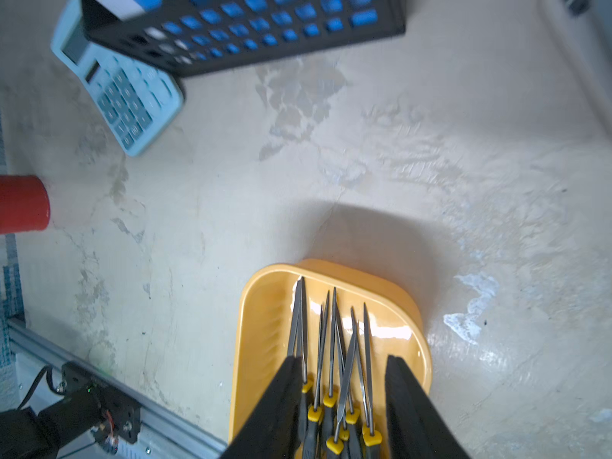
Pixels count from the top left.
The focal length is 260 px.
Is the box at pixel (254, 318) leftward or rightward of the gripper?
left
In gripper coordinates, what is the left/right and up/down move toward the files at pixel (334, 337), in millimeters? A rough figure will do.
left by 11 millimetres; down by 126 millimetres
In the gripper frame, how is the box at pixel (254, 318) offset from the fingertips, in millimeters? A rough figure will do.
left by 86 millimetres; down by 93 millimetres; forward by 120 millimetres
